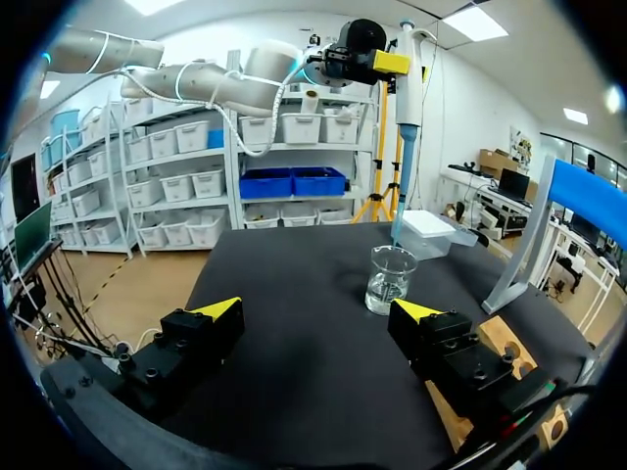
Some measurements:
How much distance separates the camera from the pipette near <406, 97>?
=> 17.1 centimetres or so.
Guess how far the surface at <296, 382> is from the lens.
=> Around 17.4 centimetres.
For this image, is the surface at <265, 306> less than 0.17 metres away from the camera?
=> no
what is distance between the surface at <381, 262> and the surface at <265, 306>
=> I'd say 17.7 centimetres.
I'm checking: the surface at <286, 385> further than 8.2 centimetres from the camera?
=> yes
